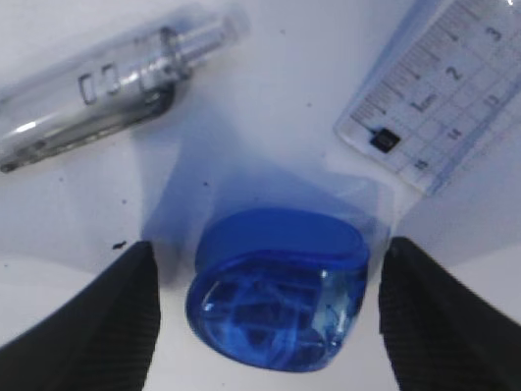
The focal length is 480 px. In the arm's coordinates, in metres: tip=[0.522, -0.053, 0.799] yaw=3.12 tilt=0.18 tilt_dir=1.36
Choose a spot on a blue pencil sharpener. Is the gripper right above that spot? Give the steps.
Blue pencil sharpener: pixel (275, 300)
Spot straight below the gripper: (267, 253)
Gap right in the picture ≈ 0.002 m
Gap up in the picture ≈ 0.003 m
Picture right, in the arm's axes = (cos(yaw), sin(yaw)) = (cos(3.12), sin(3.12)) = (-1.000, 0.022)
Picture up, in the arm's axes = (-sin(yaw), cos(yaw)) = (-0.022, -1.000)
Move = gap right · picture right + gap up · picture up = 0.002 · (-1.000, 0.022) + 0.003 · (-0.022, -1.000) = (-0.002, -0.003) m
New position = tip + move = (0.522, -0.053) + (-0.002, -0.003) = (0.520, -0.056) m
Distance to move = √((-0.002)² + (-0.003)²) = 0.004 m
Lined up (within 0.02 m)? 0.004 < 0.02, so yes
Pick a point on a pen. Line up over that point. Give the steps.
Pen: pixel (94, 107)
Spot straight below the gripper: (267, 253)
Gap right in the picture ≈ -0.033 m
Gap up in the picture ≈ 0.043 m
Picture right, in the arm's axes = (cos(yaw), sin(yaw)) = (cos(3.12), sin(3.12)) = (-1.000, 0.022)
Picture up, in the arm's axes = (-sin(yaw), cos(yaw)) = (-0.022, -1.000)
Move = gap right · picture right + gap up · picture up = -0.033 · (-1.000, 0.022) + 0.043 · (-0.022, -1.000) = (0.032, -0.044) m
New position = tip + move = (0.522, -0.053) + (0.032, -0.044) = (0.554, -0.097) m
Distance to move = √(0.032² + (-0.044)²) = 0.054 m
Lined up before the move (within 0.02 m)? 0.054 ≥ 0.02, so no
